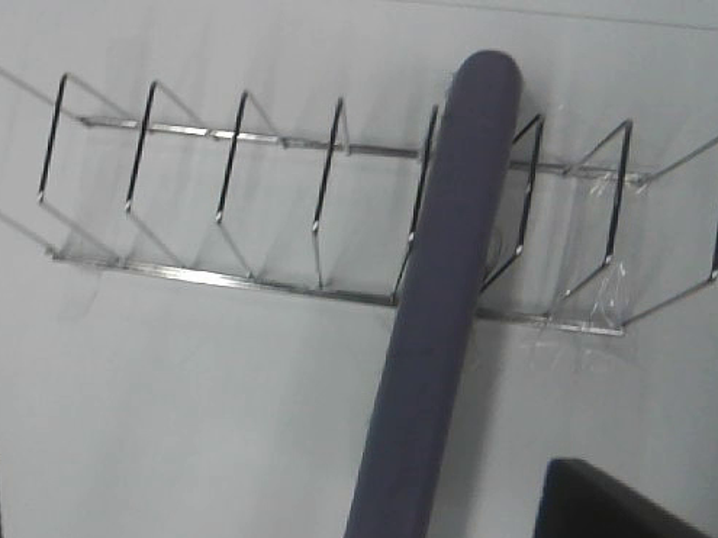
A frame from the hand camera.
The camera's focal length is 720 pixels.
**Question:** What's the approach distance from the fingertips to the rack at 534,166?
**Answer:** roughly 271 mm

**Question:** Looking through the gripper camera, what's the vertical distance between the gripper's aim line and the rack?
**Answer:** 14 mm up

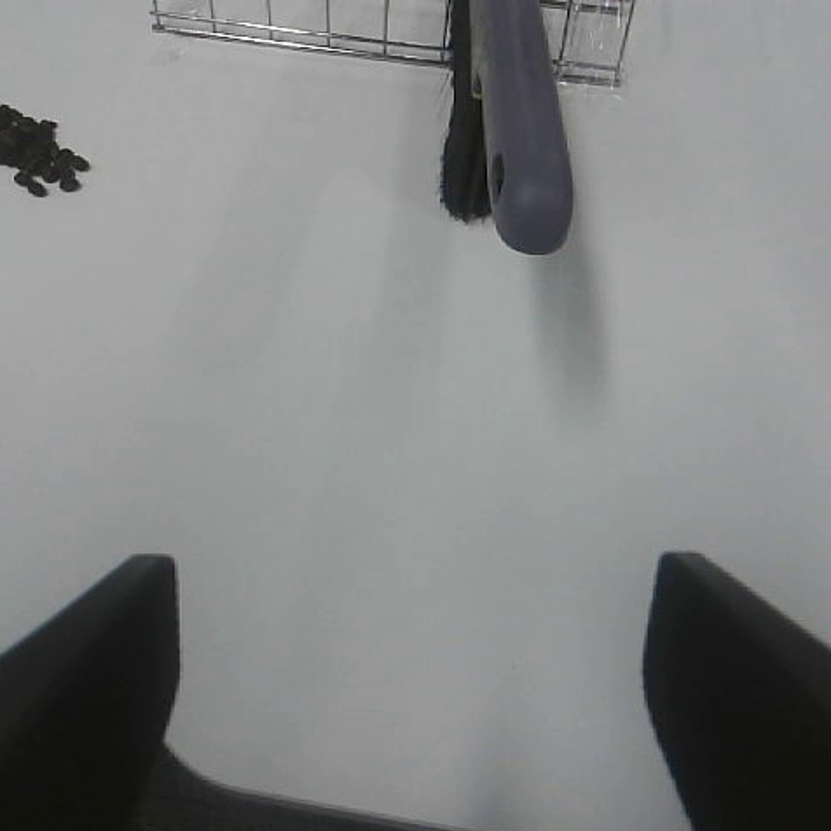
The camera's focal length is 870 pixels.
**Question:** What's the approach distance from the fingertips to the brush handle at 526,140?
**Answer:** roughly 213 mm

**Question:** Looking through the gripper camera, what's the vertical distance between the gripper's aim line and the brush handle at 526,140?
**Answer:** 44 mm up

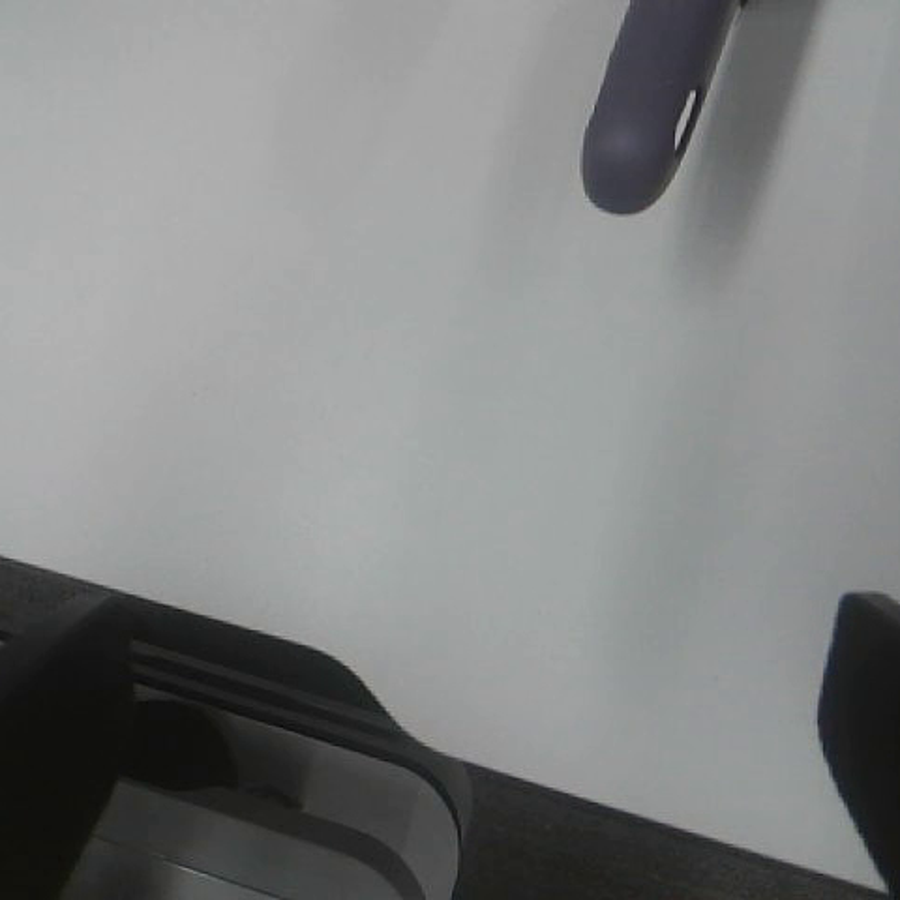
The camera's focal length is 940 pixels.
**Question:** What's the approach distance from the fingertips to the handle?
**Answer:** roughly 183 mm

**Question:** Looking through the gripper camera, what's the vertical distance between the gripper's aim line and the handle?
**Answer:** 75 mm up

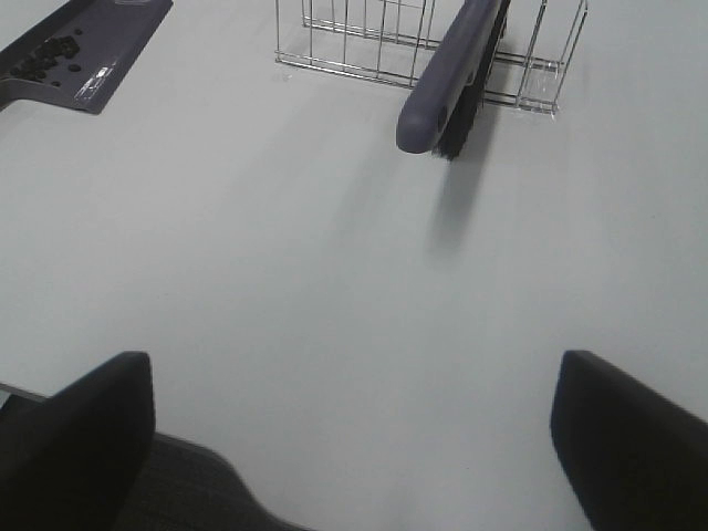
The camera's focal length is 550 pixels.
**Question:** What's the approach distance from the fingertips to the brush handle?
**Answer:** roughly 305 mm

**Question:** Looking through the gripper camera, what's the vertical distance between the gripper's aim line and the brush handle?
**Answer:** 52 mm up

